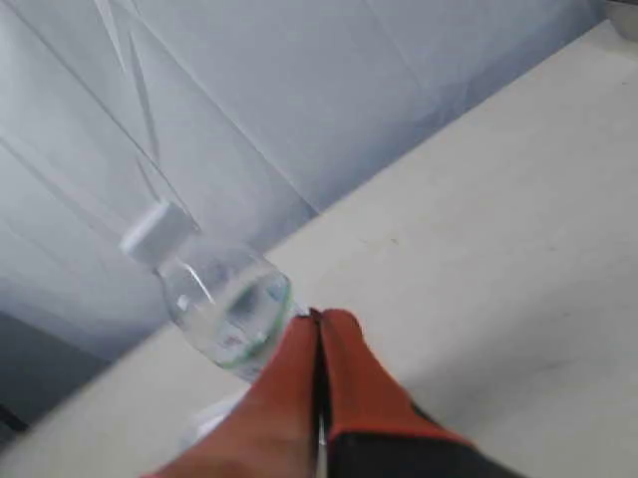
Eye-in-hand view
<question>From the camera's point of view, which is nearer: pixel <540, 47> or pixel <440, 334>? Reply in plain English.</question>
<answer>Between pixel <540, 47> and pixel <440, 334>, the one more in the foreground is pixel <440, 334>.</answer>
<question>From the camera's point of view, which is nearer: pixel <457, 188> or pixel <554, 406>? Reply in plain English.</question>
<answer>Checking pixel <457, 188> against pixel <554, 406>, the one with less depth is pixel <554, 406>.</answer>
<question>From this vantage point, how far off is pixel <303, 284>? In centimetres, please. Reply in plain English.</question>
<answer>From the lens, pixel <303, 284> is about 59.5 cm away.</answer>
